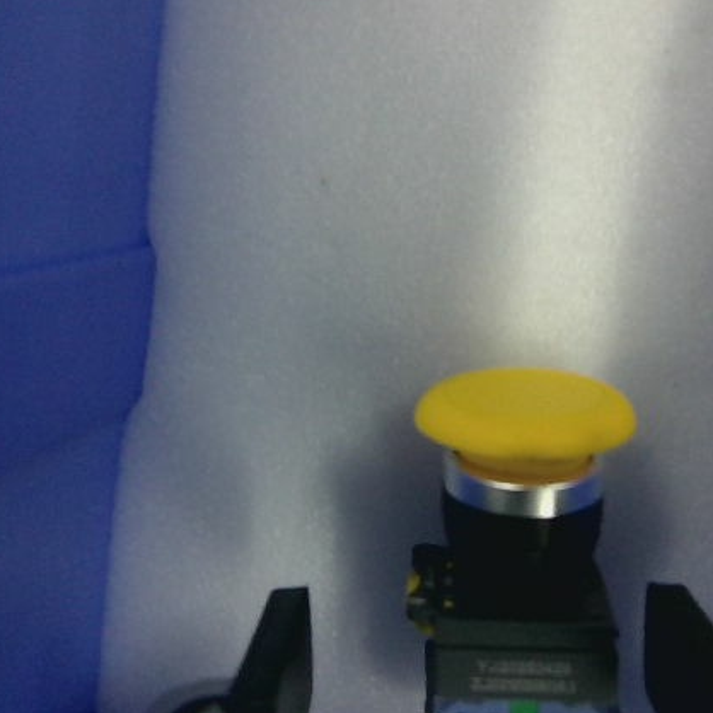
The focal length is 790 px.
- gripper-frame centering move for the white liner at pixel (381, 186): Left by 0.8 inches, up by 3.5 inches.
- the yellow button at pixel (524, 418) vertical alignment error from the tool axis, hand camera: Up by 1.7 inches.
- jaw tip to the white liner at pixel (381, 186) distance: 3.7 inches.
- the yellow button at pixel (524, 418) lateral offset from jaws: Right by 0.4 inches.
